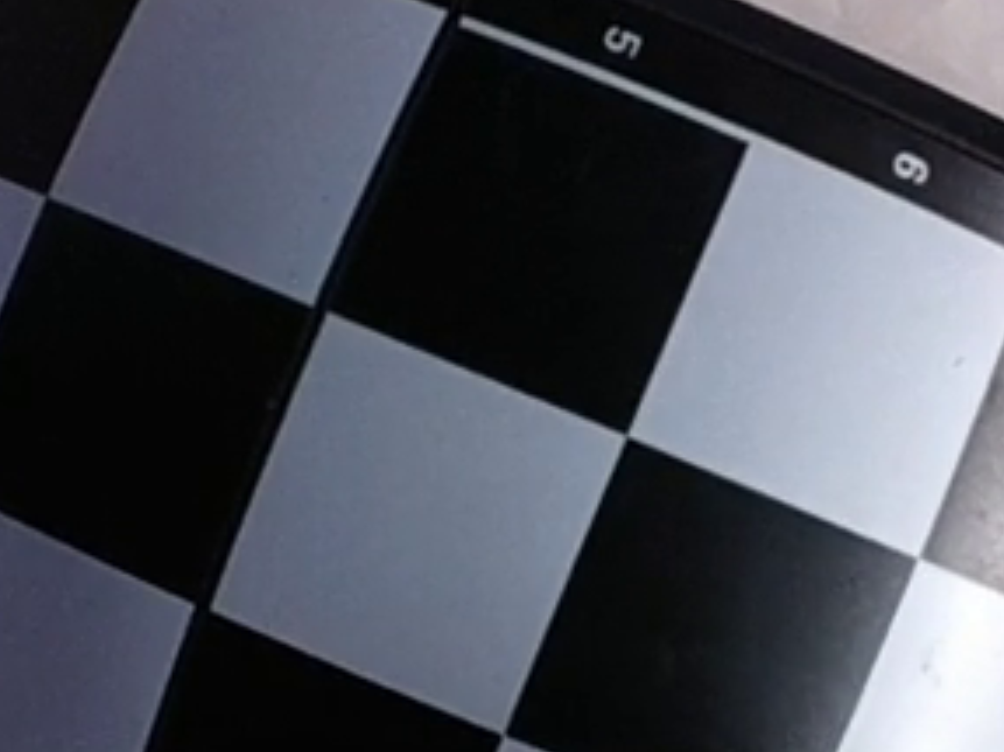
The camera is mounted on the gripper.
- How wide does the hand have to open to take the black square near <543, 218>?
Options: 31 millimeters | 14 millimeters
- 31 millimeters
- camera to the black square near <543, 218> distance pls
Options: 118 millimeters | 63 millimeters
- 118 millimeters
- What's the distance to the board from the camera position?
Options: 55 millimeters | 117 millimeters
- 117 millimeters
